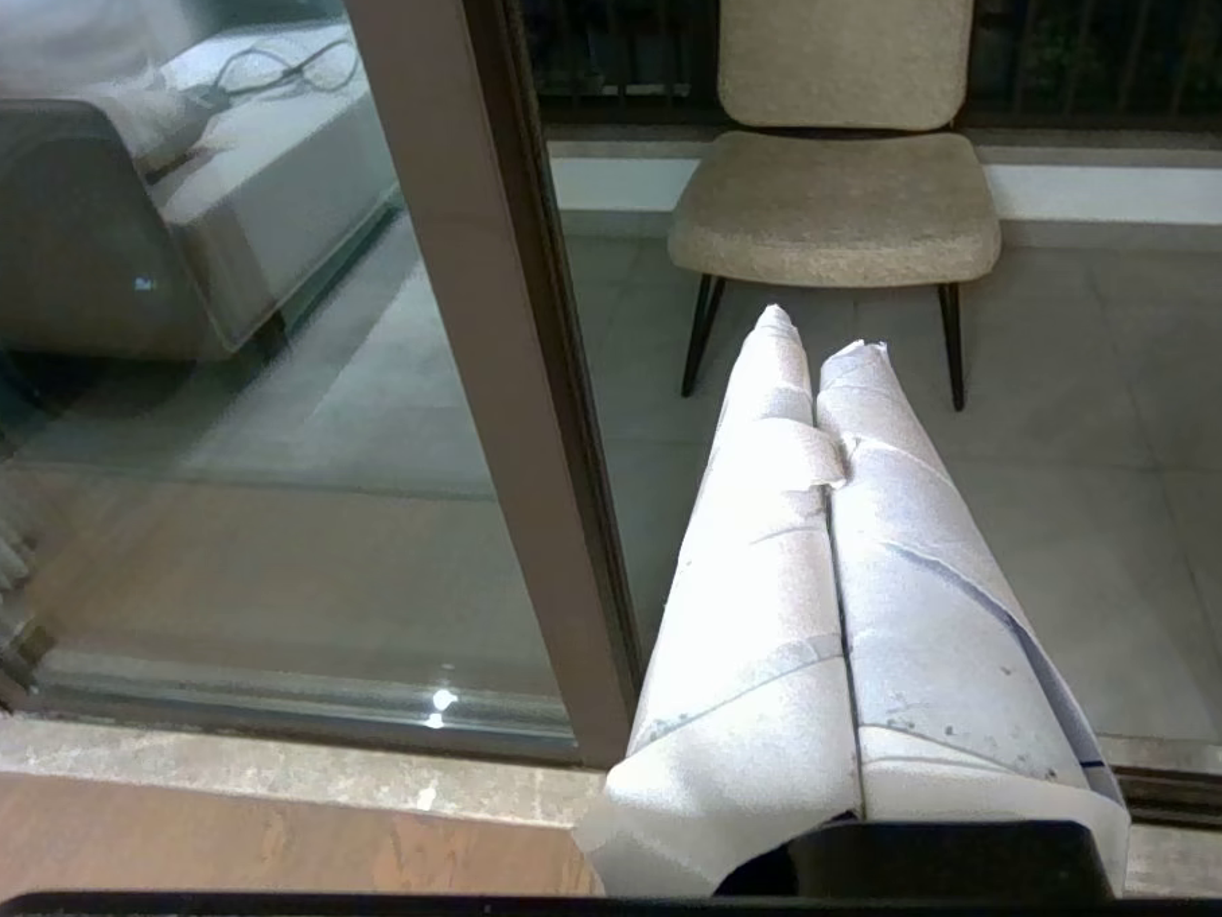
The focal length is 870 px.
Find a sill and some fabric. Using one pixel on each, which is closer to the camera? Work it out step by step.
Sill: at (1012, 147), depth ≈ 219.8 cm
Fabric: at (804, 212), depth ≈ 175.1 cm
Comparison: 175.1 < 219.8
Closer: fabric
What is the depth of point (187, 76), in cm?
60.8
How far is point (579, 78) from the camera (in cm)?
237.1
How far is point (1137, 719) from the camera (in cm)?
136.2
